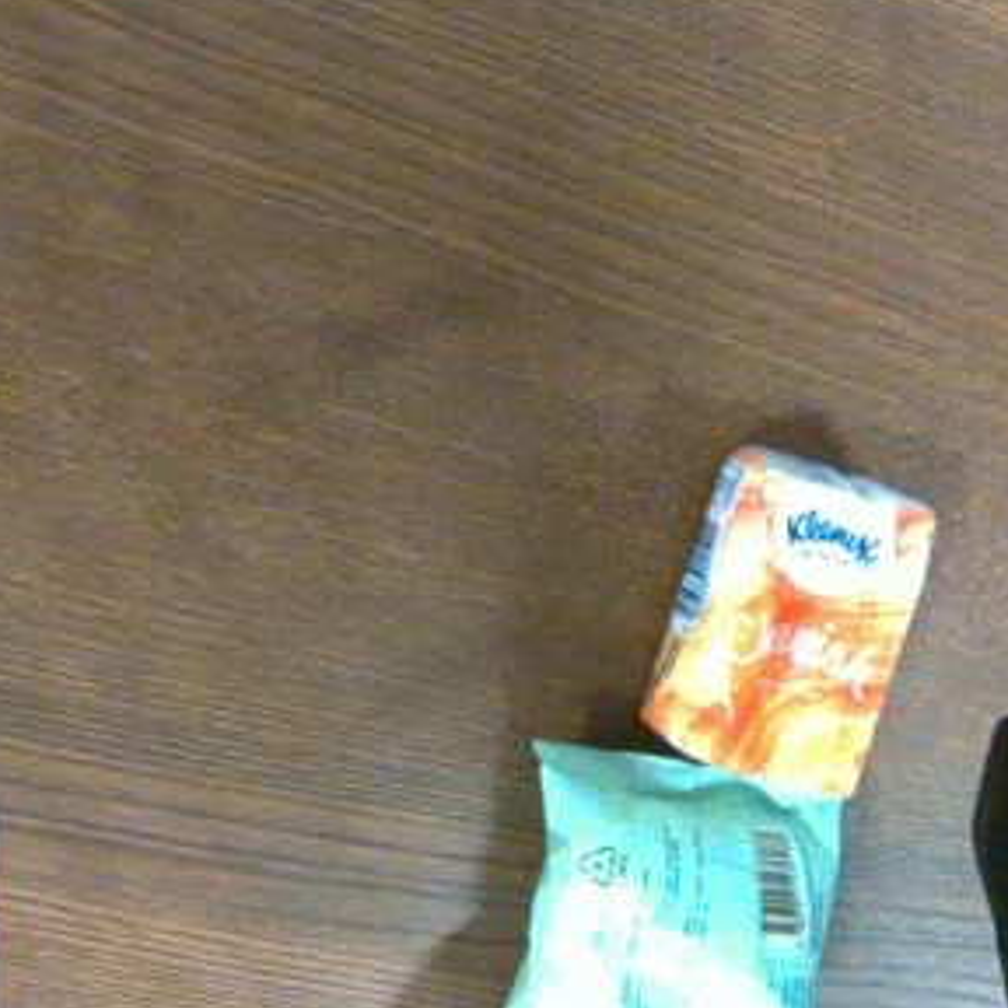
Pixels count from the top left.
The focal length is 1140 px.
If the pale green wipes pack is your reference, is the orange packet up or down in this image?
up
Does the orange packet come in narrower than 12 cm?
yes
